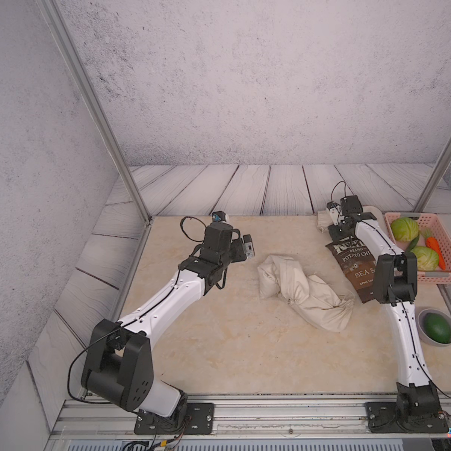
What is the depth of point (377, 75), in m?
0.850
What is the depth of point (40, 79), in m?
0.693
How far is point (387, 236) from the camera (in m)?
1.090
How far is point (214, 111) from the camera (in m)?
0.932
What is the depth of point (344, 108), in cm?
92.1
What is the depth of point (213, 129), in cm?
97.7
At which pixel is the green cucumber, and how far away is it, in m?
(413, 243), 1.117 m
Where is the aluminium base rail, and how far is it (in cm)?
(249, 415), 76.2 cm
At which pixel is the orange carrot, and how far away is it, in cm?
(432, 242), 110.1 cm
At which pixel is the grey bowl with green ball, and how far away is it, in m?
(438, 327), 0.848 m
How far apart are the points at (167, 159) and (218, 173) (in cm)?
19.3
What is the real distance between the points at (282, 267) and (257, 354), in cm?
27.4
